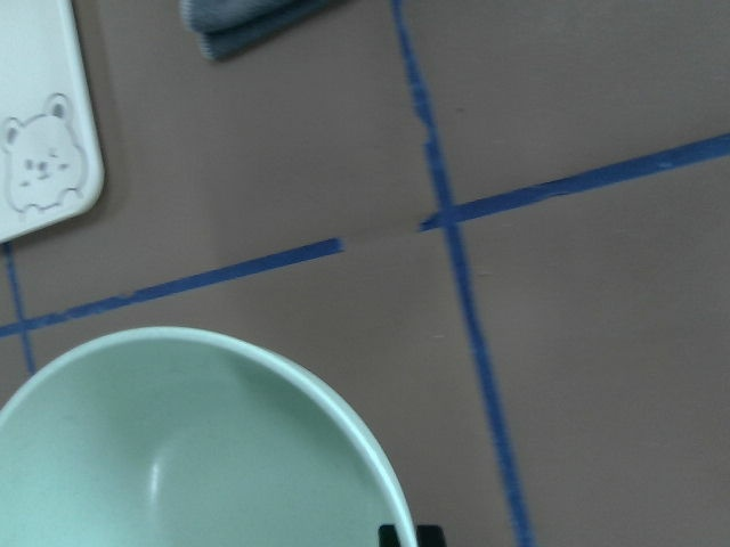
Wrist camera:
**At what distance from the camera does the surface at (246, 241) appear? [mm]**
370 mm

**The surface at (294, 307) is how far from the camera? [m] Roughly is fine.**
0.36 m

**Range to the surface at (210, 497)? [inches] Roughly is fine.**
8 in

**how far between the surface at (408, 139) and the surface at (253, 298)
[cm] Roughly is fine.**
15 cm

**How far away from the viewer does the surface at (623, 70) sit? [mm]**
271 mm

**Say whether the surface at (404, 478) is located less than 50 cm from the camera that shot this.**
yes

